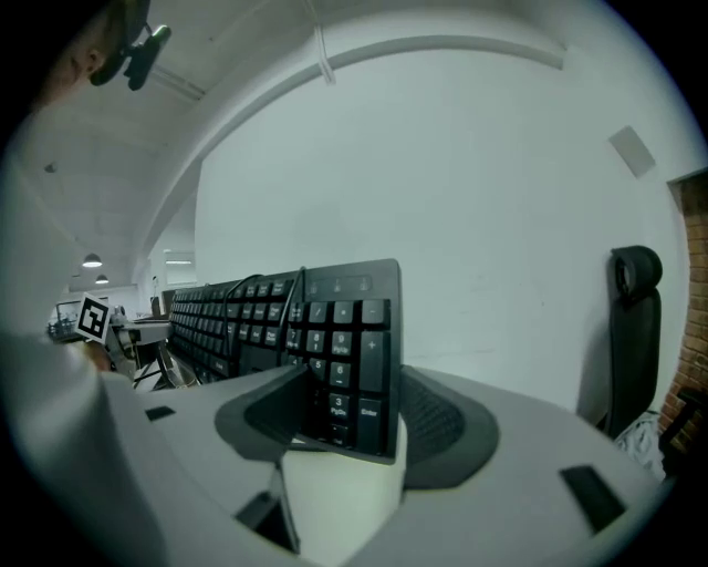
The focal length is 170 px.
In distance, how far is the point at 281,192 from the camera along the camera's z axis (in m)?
0.546

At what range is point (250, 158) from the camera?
592 millimetres

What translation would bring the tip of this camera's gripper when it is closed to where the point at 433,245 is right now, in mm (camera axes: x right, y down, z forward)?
(211, -154, 307)

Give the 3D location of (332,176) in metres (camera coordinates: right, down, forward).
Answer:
(-0.077, -0.345, 0.483)

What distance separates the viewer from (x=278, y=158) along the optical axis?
0.544m

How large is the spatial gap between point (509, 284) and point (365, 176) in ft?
1.678

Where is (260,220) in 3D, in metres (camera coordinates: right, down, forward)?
(-0.378, -0.247, 0.585)

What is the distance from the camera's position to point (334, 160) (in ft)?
1.562

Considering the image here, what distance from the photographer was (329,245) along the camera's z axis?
503 millimetres

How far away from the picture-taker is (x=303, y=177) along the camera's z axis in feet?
1.688

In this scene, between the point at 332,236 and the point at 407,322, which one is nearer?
the point at 407,322

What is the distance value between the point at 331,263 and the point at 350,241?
8.7 centimetres

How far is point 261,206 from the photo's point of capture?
0.579m

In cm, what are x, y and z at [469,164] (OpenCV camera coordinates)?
(32.2, -33.7, 35.9)

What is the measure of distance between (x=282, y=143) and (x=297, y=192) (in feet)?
0.896

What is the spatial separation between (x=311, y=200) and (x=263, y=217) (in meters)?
0.223

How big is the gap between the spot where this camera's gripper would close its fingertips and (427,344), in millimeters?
403

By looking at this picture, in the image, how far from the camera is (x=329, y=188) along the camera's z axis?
0.489m

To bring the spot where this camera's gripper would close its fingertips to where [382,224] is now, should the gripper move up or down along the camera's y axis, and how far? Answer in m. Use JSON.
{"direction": "up", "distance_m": 0.219}

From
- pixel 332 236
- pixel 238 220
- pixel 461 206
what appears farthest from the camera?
pixel 238 220

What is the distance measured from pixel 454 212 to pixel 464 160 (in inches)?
6.70

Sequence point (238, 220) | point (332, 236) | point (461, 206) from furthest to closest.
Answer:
point (238, 220) > point (332, 236) > point (461, 206)

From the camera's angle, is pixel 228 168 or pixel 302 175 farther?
pixel 228 168

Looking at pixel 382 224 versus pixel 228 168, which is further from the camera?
pixel 228 168

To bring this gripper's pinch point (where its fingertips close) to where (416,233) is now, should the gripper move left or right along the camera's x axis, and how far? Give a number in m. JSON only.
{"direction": "right", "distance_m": 0.170}

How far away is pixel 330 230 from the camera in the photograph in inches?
19.63

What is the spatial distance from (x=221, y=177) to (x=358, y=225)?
2.831ft
